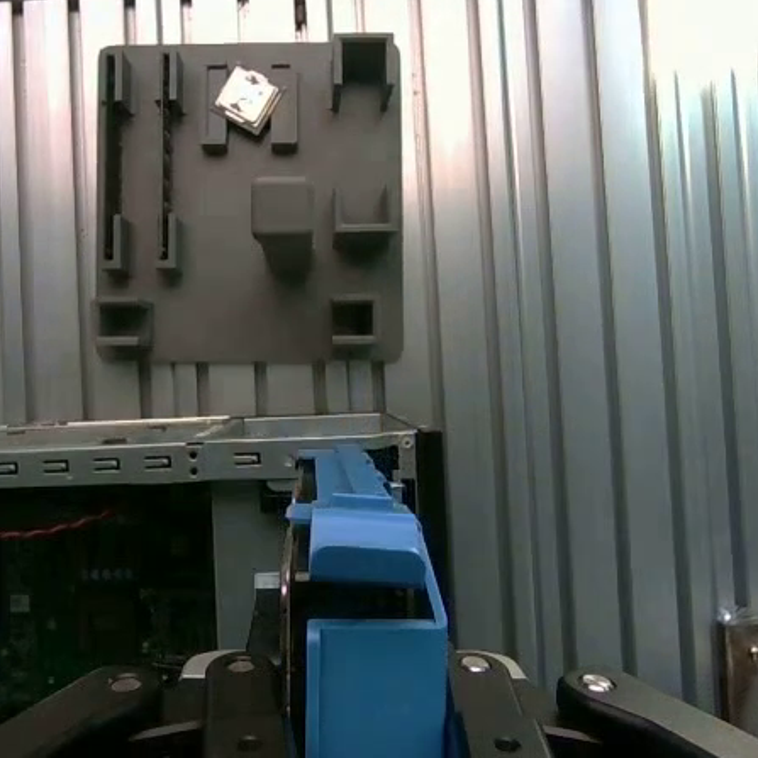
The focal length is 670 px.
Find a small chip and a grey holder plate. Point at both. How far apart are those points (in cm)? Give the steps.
Small chip: at (246, 100), depth ≈ 44.3 cm
Grey holder plate: at (228, 219), depth ≈ 45.3 cm
Difference across the image ≈ 7.8 cm
Depth difference = 45.3 - 44.3 = 1.0 cm
Straight-line distance = √(difference across the image² + depth difference²) = √(7.8² + 1.0²) = 7.9 cm
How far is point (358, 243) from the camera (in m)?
0.44
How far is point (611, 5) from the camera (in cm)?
46.4
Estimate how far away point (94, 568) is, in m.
0.44
